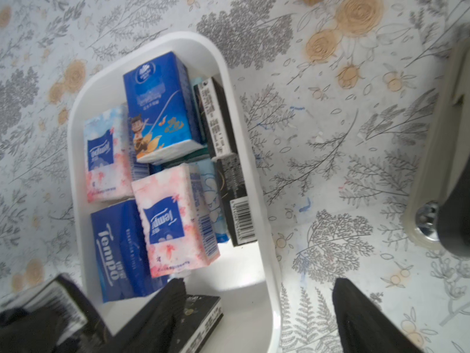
In the direction the gripper is pointing, how far off is the dark blue packet at pixel (127, 281)? 4.1 cm.
Am I to the right of the white storage box at pixel (243, 277), meaning I should slide left? (yes/no) Yes.
Tell me how much farther the gripper must advance to line up with the white storage box at pixel (243, 277). 7.0 cm.
